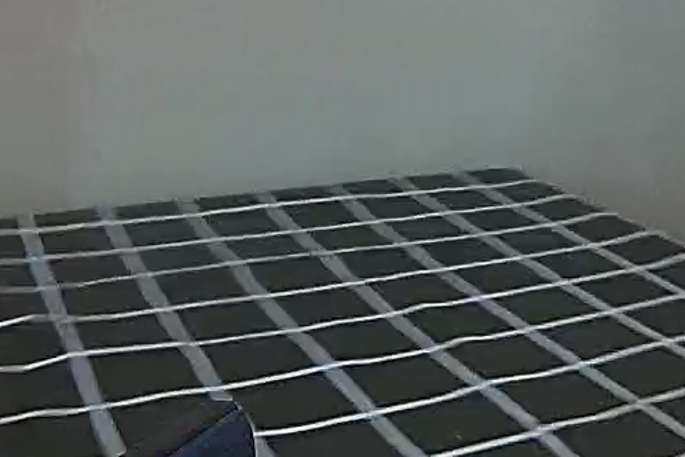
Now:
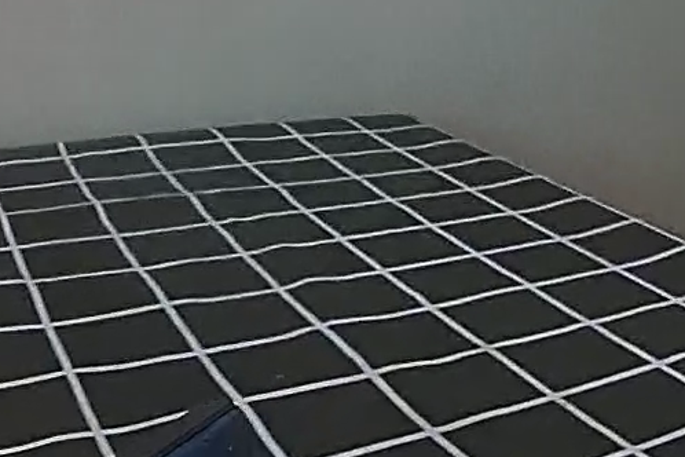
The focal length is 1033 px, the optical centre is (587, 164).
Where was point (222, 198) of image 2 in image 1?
[354, 258]
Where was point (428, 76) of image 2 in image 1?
[531, 131]
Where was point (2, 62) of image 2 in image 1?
[123, 122]
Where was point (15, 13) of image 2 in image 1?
[136, 73]
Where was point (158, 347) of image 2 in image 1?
[325, 408]
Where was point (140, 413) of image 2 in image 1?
out of view
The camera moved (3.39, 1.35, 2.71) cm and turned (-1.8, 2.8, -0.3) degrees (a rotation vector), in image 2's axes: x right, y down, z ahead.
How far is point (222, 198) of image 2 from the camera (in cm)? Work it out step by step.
In image 1: (354, 258)
Lens distortion: too large to triangulate
Depth ≈ 46.8 cm
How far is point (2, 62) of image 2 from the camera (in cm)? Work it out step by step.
In image 1: (123, 122)
Lens distortion: too large to triangulate
Depth ≈ 49.8 cm
